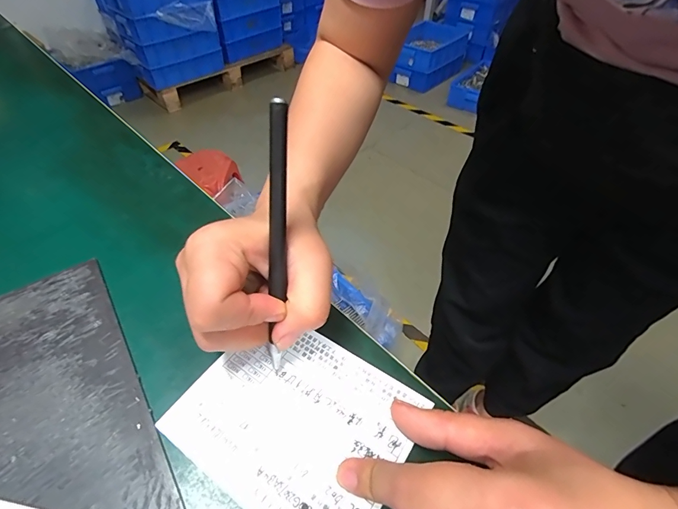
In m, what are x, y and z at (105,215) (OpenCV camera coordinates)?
(-0.187, -0.031, 0.294)

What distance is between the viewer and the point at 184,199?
12.19 inches

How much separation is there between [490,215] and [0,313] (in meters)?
0.498

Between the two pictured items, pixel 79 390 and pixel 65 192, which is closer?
pixel 79 390

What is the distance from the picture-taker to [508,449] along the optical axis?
0.513 ft

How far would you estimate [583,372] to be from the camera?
628mm

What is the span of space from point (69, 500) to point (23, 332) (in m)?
0.109

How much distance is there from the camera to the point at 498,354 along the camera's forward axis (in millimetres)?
686

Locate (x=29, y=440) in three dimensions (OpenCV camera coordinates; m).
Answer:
(-0.153, 0.092, 0.176)

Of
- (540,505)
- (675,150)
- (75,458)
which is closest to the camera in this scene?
(540,505)

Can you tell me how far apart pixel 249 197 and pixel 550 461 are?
43.80 inches

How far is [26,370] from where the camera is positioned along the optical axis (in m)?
0.199

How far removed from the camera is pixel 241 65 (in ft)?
6.217

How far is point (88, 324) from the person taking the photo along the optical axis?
0.221 metres

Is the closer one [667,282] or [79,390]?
[79,390]

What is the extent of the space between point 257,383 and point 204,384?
0.029 metres

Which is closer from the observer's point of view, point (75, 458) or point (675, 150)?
point (75, 458)

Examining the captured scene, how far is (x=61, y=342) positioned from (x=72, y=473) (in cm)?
7.9

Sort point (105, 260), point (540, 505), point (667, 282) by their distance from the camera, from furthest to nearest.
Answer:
point (667, 282), point (105, 260), point (540, 505)

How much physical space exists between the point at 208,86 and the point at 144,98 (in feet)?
1.050

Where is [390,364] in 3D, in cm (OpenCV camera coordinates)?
(2.9, 6.2, 21.2)

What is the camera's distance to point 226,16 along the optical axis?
1.722m

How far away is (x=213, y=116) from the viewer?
6.257ft
